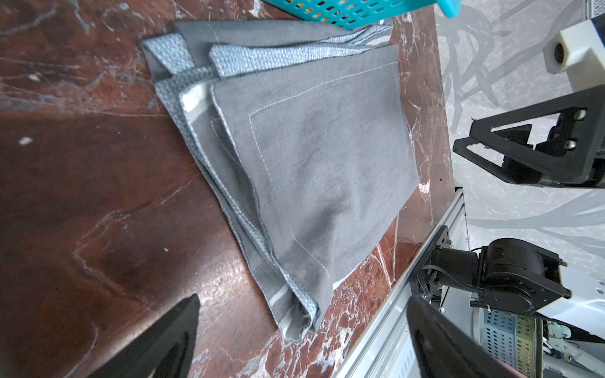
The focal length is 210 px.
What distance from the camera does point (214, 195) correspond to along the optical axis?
138 millimetres

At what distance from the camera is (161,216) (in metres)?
0.118

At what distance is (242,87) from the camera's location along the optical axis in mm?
122

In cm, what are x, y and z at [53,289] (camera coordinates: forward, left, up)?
(9.0, 10.6, -4.1)

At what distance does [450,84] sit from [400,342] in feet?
1.961

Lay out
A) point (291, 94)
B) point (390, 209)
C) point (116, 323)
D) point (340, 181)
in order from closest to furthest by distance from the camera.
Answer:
point (116, 323)
point (291, 94)
point (340, 181)
point (390, 209)

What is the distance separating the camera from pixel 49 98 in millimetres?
92

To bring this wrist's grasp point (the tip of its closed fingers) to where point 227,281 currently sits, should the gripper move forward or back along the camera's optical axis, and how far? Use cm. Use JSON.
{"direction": "forward", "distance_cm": 4.6}

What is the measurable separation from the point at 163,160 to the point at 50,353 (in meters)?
0.090

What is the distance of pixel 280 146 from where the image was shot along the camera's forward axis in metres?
0.148

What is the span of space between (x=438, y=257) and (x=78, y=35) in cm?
48.7

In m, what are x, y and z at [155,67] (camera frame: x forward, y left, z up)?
(0.116, 0.080, 0.062)

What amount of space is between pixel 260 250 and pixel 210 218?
4.0 cm

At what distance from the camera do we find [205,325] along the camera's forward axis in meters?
0.131

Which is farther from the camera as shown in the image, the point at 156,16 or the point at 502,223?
the point at 502,223

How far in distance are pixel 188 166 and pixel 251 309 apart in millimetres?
103

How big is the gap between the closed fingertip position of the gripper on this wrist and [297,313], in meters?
0.080

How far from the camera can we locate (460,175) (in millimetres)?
611

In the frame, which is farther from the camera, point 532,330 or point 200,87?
point 532,330

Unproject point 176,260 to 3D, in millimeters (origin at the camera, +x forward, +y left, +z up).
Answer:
(122, 72, -40)

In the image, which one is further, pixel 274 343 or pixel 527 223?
pixel 527 223

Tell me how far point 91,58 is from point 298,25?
5.45 inches

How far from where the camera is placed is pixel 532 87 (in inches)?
18.49

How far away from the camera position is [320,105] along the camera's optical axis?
17.7 cm

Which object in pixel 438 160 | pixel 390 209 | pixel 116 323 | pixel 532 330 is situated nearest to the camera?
pixel 116 323

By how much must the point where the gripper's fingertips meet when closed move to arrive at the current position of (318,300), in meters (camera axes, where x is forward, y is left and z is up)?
(0.050, -0.012, -0.022)

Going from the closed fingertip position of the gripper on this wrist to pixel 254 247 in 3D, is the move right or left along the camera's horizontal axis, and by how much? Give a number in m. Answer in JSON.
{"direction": "left", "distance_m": 0.034}
